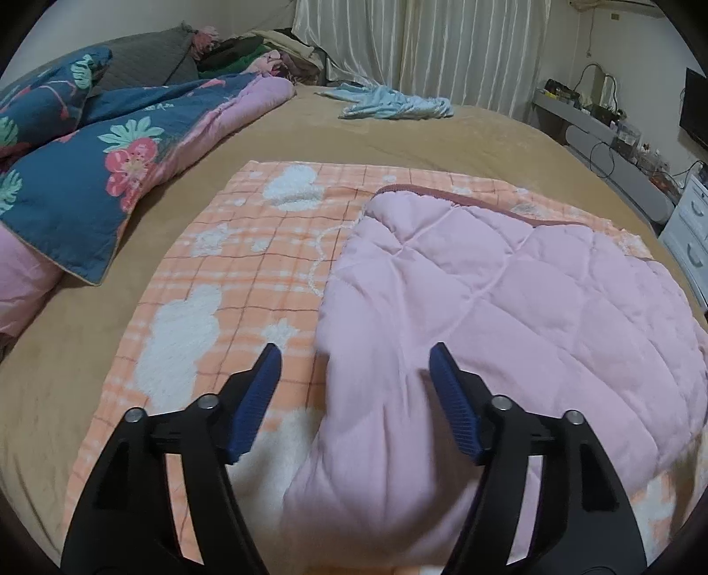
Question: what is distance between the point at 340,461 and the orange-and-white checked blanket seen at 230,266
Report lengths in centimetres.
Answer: 26.3 cm

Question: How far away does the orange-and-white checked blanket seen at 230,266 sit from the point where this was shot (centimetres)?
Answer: 29.4 cm

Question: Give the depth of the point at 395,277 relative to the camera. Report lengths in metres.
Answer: 0.168 m

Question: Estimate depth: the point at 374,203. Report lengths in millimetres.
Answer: 233 mm

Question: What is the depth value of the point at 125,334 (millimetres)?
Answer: 224 mm

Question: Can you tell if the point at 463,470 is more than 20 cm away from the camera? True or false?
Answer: False

